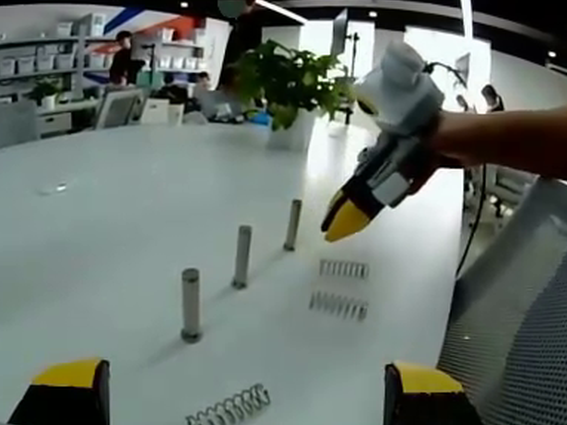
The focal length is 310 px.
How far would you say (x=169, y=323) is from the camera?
225 millimetres

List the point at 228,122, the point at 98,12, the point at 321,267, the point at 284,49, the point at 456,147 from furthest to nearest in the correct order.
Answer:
the point at 98,12, the point at 228,122, the point at 284,49, the point at 321,267, the point at 456,147

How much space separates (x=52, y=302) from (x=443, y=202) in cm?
72.5

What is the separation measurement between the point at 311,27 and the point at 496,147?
6640 millimetres

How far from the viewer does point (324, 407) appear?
0.173 m

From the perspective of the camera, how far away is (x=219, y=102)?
1418 mm

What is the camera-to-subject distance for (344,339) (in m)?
0.236

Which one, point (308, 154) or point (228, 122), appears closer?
point (308, 154)

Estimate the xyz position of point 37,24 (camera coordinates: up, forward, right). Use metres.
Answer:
(3.178, 3.247, -3.930)

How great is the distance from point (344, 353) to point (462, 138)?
223 mm

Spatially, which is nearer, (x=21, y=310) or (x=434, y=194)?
(x=21, y=310)

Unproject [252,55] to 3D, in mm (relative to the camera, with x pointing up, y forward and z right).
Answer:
(470, 852, -85)

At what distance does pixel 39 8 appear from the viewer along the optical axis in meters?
3.135

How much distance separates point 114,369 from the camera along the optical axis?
0.170m

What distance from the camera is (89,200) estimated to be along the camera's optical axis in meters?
0.425

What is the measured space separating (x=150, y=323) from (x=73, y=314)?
6.9cm

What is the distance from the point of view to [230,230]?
0.393 metres

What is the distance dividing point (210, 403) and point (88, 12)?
6.034m

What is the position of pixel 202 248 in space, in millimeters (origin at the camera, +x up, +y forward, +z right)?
(-40, 341, -91)

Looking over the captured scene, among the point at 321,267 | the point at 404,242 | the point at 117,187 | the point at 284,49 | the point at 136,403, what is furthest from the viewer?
the point at 284,49

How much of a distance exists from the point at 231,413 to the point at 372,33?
635.8 cm

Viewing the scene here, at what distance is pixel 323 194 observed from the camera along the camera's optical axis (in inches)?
22.67

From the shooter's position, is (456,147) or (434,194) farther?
(434,194)
